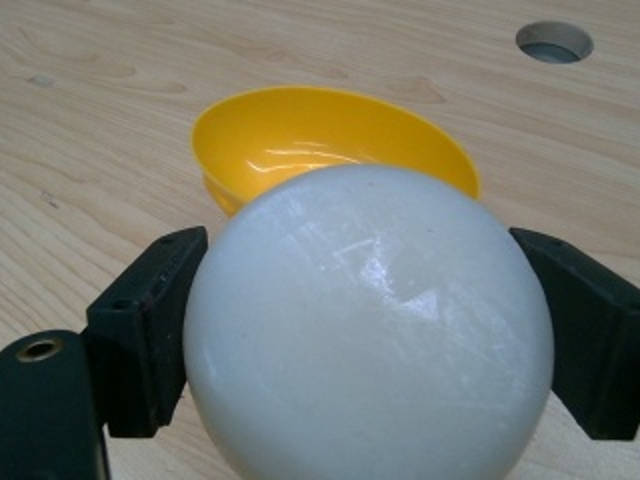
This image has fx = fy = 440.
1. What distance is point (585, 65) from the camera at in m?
0.284 metres.
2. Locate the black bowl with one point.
I can't answer that: there isn't a black bowl in the photo.
